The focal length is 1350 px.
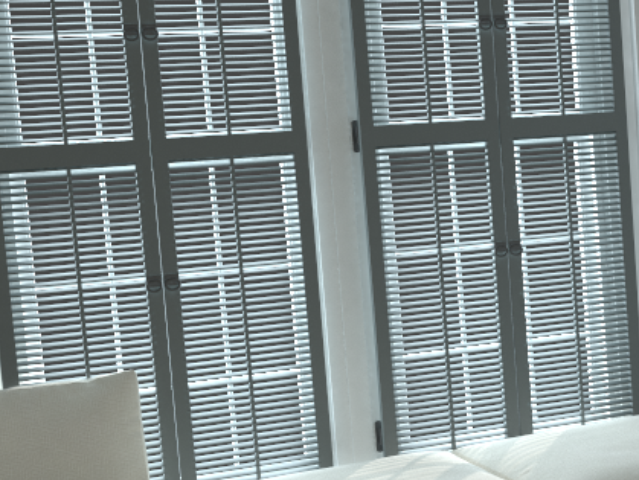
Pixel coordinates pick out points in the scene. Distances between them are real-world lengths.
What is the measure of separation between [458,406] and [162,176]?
3.59 feet

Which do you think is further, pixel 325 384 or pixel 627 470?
pixel 325 384

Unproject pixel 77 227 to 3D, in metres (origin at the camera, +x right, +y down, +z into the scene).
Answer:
(-0.63, -0.03, 3.68)

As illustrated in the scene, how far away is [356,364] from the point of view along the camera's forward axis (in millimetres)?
3953

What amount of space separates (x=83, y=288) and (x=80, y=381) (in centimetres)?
25

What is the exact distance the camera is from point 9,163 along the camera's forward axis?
11.9 ft

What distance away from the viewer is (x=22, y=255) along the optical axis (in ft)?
12.0

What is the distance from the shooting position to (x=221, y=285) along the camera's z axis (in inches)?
153

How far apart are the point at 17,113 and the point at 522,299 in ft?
4.99

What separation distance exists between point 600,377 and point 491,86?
0.96m

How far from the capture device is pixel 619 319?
4123 mm

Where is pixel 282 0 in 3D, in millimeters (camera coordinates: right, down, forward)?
(-97, -662, 3803)

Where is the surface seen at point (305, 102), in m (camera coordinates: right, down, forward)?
(-0.04, -0.39, 3.90)

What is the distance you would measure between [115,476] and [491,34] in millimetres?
1646

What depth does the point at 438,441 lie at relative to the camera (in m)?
3.99

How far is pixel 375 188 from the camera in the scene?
3.89m

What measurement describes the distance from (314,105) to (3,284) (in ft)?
3.21

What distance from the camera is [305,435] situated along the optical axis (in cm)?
387

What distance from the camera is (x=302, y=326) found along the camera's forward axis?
395 cm
